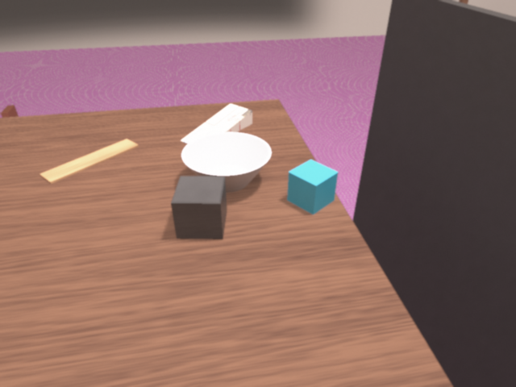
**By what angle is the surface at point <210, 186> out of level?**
around 0°

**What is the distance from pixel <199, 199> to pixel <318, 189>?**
around 13.0 centimeters

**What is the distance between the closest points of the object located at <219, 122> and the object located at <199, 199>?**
around 14.9 centimeters

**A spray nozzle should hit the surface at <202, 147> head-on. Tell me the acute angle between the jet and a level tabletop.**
around 33°

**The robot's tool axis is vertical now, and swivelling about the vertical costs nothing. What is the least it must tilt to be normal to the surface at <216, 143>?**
around 57°

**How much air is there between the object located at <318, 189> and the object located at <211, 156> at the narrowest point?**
around 3.0 centimeters

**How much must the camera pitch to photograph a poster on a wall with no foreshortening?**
around 35°

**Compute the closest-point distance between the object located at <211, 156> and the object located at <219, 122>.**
around 5.7 centimeters

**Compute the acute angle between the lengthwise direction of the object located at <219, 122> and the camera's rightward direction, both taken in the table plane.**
around 51°

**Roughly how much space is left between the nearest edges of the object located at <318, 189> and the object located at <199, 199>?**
around 7.4 centimeters

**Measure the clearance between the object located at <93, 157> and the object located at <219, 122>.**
around 6.3 centimeters

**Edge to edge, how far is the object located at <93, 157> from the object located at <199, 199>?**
around 17.4 centimeters

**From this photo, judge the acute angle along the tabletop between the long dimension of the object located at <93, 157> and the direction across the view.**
around 50°

